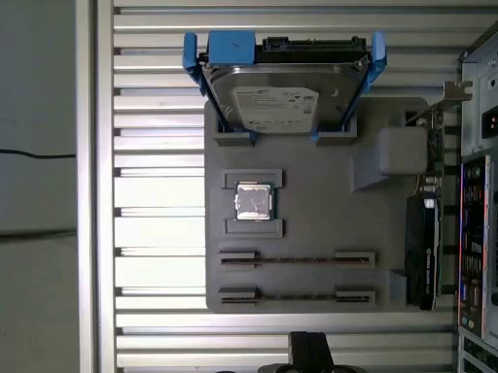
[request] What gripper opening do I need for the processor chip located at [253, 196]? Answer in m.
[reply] 0.035 metres.
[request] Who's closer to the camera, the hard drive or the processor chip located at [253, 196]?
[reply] The hard drive.
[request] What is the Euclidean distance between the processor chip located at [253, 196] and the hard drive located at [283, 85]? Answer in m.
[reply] 0.131 metres.
